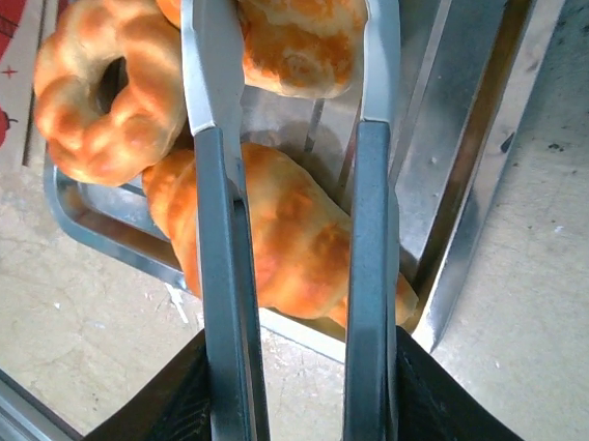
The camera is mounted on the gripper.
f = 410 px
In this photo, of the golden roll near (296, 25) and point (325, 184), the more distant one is point (325, 184).
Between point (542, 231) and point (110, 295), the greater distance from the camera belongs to point (110, 295).
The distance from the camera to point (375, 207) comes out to 84 mm.
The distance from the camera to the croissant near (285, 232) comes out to 173 mm.
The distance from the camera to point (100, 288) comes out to 278 mm.
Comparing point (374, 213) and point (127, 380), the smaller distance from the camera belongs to point (374, 213).
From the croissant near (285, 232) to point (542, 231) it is 108 mm.
